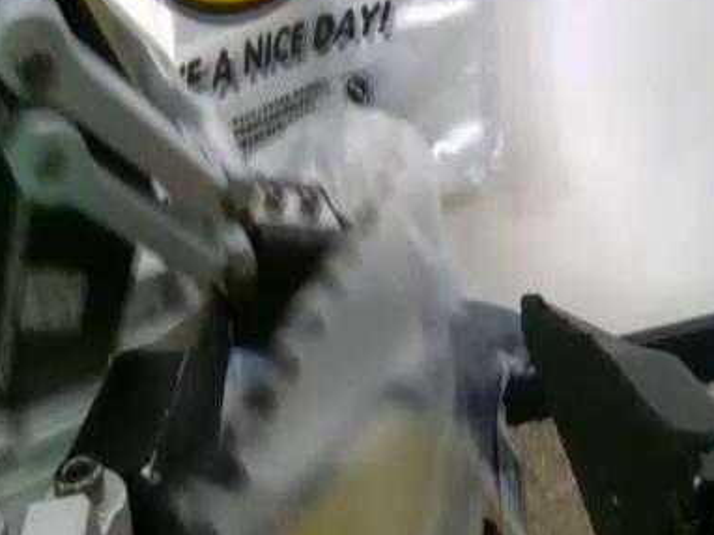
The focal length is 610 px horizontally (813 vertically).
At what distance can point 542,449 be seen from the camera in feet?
1.740

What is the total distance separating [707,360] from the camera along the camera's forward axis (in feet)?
1.714

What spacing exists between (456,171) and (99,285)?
371mm

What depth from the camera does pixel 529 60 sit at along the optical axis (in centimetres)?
44.9

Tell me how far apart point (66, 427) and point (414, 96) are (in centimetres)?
35.8

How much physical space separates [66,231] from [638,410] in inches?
3.73

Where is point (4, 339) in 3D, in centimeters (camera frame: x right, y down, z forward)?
(-6.1, 0.9, 10.0)

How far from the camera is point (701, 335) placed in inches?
20.39

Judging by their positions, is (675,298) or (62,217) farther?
(675,298)

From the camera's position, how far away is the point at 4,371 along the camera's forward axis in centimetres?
10.2

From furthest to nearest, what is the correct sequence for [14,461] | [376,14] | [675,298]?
1. [675,298]
2. [376,14]
3. [14,461]

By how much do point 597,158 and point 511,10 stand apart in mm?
108

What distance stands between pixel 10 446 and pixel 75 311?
0.024m

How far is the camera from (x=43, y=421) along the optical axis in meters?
0.109

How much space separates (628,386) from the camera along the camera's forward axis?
0.101 metres

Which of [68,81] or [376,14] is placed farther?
[376,14]

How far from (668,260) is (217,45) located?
0.369m

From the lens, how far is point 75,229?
0.320ft

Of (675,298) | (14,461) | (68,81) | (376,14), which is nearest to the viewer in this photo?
(68,81)

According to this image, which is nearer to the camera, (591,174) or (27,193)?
(27,193)

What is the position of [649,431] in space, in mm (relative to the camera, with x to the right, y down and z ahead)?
(44, 19, 94)

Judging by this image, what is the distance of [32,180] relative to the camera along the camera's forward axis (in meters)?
0.086

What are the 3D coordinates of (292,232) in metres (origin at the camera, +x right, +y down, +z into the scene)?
(-0.015, -0.006, 0.135)
